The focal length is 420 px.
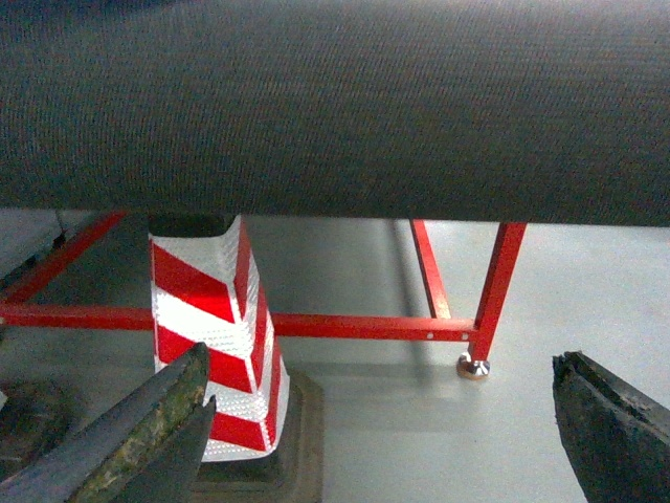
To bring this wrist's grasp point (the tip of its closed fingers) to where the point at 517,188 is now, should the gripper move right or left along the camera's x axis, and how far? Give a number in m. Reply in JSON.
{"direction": "right", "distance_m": 0.053}

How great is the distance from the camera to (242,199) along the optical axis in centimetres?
15.0

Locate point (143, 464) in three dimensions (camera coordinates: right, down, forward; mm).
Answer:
(-32, 33, 67)

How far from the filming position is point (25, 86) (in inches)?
5.21

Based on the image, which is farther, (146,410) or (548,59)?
(548,59)

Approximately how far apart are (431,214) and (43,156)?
13.6cm

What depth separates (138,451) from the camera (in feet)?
0.223

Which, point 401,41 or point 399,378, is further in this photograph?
point 399,378

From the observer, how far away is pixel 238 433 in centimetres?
70.3

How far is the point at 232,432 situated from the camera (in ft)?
2.300

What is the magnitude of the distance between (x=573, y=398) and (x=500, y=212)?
84 millimetres

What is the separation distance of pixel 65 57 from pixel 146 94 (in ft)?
0.090

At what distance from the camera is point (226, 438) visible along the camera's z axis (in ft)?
2.313

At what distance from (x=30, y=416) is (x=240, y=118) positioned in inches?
40.31

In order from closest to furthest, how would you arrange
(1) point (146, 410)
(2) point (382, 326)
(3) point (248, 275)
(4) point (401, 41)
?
(1) point (146, 410), (4) point (401, 41), (3) point (248, 275), (2) point (382, 326)

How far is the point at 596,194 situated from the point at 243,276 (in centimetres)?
53.7

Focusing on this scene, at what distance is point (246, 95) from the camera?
13.1 cm

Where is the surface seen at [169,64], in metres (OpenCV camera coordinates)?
(-0.054, -0.061, 0.130)

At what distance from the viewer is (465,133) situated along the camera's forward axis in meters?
0.137

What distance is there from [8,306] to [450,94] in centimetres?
129.5

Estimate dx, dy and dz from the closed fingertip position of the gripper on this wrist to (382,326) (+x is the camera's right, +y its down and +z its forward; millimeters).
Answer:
(86, 137, 907)

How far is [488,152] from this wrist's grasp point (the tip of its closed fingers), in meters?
0.081

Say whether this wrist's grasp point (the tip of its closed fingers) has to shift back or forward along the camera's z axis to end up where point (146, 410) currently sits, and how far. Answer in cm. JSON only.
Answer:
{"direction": "back", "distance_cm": 2.6}

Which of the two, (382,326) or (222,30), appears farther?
(382,326)

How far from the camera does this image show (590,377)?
0.087 meters

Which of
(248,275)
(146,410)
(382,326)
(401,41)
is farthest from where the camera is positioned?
(382,326)

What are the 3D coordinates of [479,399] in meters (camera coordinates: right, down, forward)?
(0.329, 0.337, 1.006)
